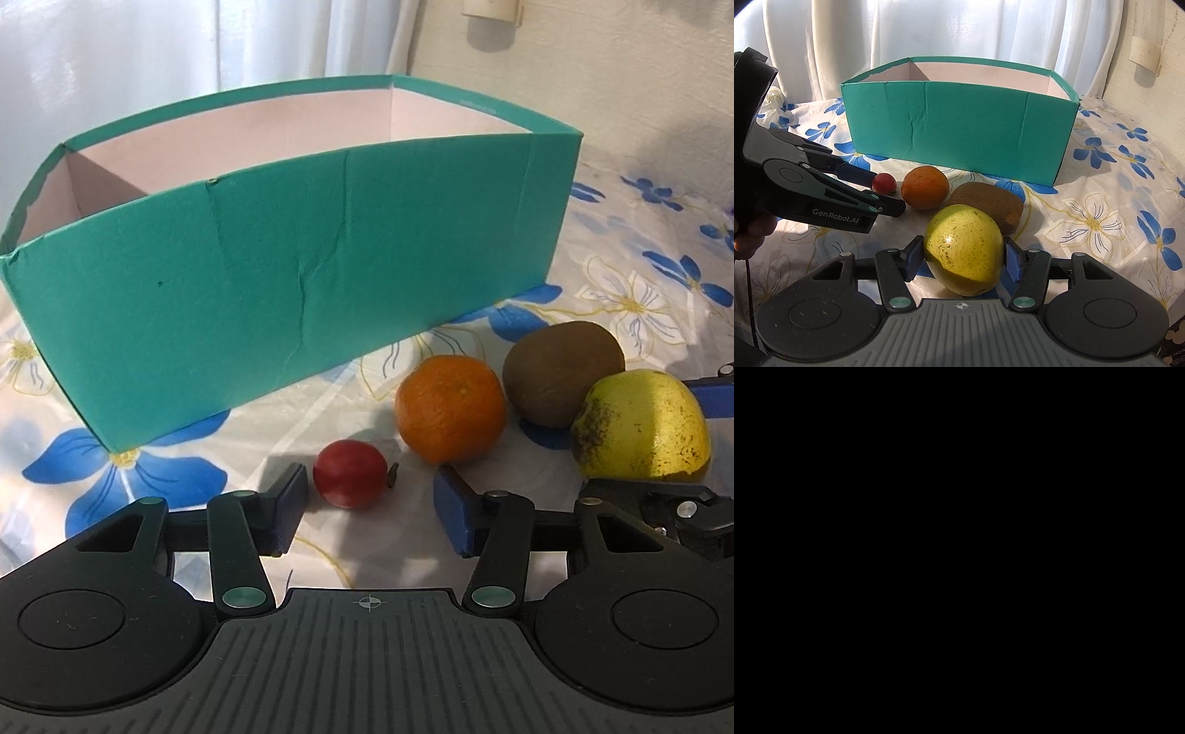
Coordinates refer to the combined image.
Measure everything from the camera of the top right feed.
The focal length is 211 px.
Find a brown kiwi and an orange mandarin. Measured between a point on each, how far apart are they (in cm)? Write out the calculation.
Brown kiwi: at (993, 203), depth ≈ 17.1 cm
Orange mandarin: at (925, 187), depth ≈ 19.1 cm
Offset across the image ≈ 6.1 cm
Depth offset = 19.1 - 17.1 = 2.0 cm
Straight-line distance = √(offset across the image² + depth offset²) = √(6.1² + 2.0²) = 6.4 cm
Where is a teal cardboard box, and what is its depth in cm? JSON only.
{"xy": [959, 127], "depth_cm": 21.8}
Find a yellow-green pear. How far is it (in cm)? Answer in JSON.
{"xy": [964, 248], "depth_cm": 10.9}
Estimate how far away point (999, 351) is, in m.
0.038
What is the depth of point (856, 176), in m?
0.212
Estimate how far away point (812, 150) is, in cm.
15.8
